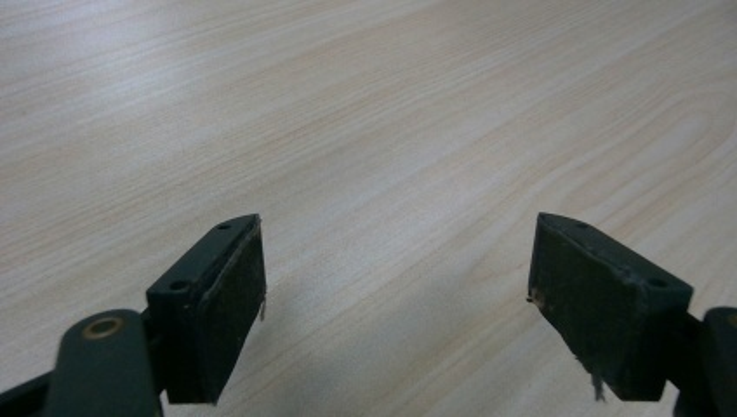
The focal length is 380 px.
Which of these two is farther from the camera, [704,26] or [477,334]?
[704,26]

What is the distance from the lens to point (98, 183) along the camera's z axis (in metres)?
0.129

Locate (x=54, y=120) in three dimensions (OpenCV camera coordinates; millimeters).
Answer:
(-118, -33, 140)

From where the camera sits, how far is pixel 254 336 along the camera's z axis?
110 mm

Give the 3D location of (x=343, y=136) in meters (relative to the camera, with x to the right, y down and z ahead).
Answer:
(-0.010, -0.029, 0.150)

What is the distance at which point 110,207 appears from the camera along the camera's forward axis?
0.125m

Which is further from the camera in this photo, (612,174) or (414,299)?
(612,174)

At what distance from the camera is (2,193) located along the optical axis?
0.406 feet

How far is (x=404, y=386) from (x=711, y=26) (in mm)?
266

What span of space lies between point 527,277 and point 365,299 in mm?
56

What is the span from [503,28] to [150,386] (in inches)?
8.37

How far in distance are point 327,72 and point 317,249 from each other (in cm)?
8.5

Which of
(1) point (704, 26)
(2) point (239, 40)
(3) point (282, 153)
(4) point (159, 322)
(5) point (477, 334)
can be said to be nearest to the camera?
(4) point (159, 322)

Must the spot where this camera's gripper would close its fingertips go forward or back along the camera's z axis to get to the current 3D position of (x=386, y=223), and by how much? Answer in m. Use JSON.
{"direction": "forward", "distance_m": 0.019}

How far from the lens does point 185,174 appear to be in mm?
134

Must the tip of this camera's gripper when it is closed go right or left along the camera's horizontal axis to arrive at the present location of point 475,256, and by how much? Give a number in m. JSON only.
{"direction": "right", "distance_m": 0.027}

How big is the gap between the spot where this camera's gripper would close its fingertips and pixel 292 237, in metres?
0.037

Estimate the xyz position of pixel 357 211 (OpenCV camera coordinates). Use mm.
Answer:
(-4, 1, 134)

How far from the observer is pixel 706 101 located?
0.598 ft

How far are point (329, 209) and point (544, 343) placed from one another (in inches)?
3.23

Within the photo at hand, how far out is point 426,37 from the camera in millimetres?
186

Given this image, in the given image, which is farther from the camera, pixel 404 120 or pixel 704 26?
pixel 704 26

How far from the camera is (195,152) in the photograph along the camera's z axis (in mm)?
140

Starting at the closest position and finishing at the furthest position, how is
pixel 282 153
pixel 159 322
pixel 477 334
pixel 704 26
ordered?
1. pixel 159 322
2. pixel 477 334
3. pixel 282 153
4. pixel 704 26

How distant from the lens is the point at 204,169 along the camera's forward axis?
0.136m

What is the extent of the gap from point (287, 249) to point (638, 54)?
206mm

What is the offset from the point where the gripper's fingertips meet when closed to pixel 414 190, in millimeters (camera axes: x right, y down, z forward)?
(7, -14, 27)
